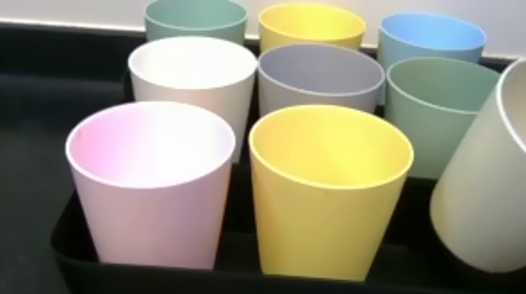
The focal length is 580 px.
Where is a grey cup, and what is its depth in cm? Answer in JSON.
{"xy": [311, 73], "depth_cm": 37.0}
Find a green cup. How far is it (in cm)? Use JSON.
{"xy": [216, 9], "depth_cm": 43.5}
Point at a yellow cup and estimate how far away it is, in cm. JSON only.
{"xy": [330, 154], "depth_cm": 29.7}
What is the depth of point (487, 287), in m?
0.324
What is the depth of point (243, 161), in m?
0.361
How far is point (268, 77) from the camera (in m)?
0.337
